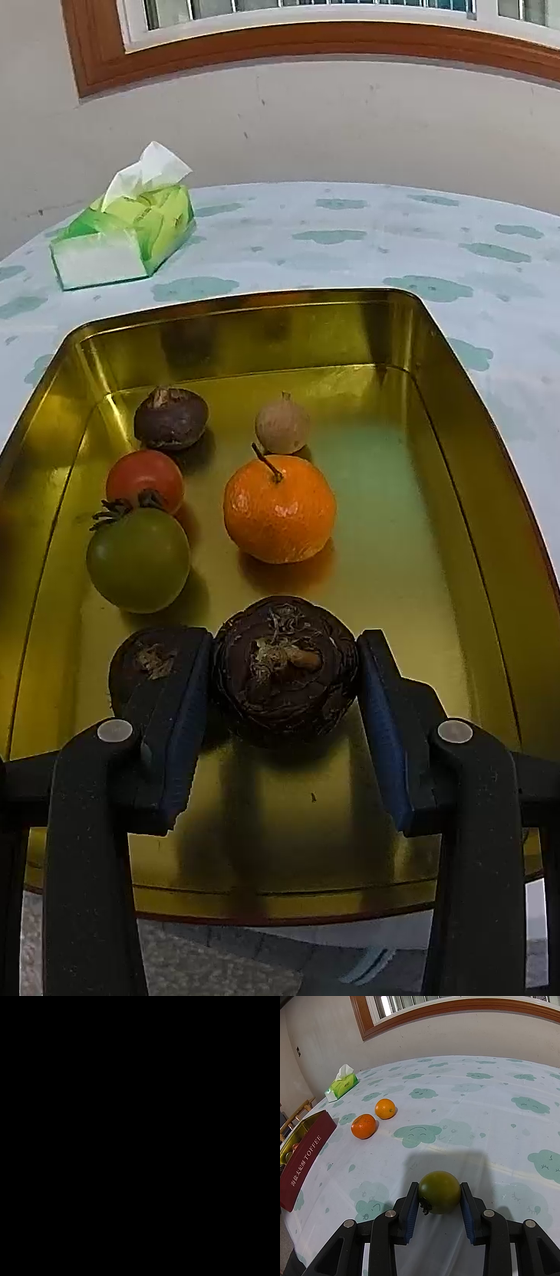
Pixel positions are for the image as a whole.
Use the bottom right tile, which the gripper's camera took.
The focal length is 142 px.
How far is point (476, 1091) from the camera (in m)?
0.242
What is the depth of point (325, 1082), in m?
1.323
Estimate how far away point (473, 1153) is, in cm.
15.3
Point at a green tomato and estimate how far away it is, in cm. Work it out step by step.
Position in the image: (439, 1192)
Endpoints: (418, 1192), (460, 1192)
Size in pixels = 460 − 418 = 42 px
Actual size ≈ 3.2 cm
Depth = focal length × actual size / size in pixels = 142 × 3.2 / 42 = 10.8 cm
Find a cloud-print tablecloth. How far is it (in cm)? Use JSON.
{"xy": [509, 1123], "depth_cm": 17.4}
